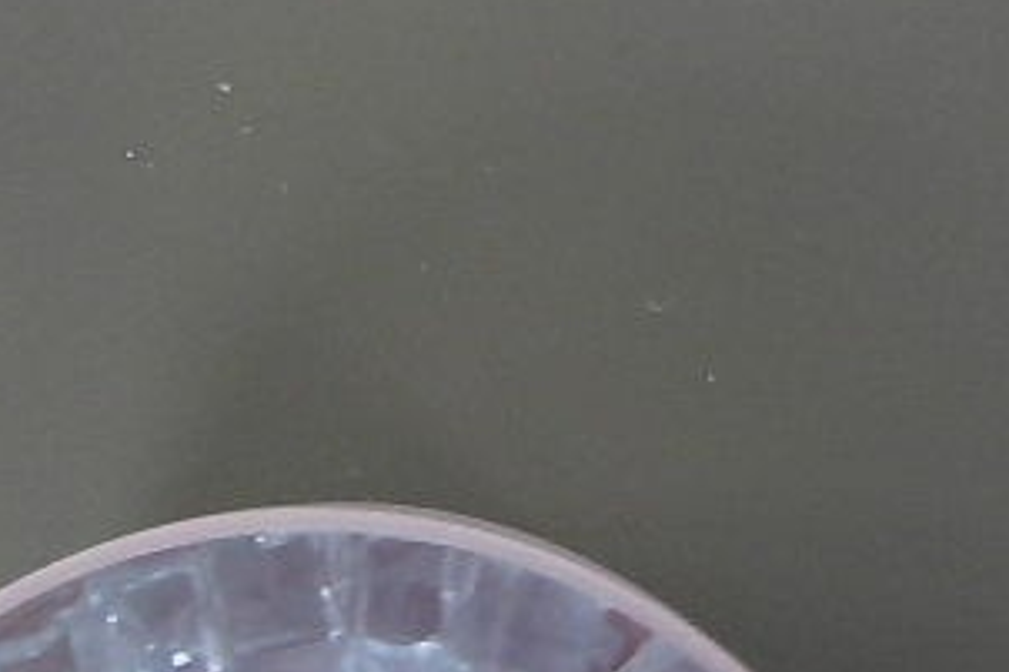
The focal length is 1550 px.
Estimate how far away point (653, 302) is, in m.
0.333
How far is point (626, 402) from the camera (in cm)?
33.2
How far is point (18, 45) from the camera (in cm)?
33.3
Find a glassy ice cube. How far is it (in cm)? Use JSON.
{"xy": [145, 616], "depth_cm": 25.3}
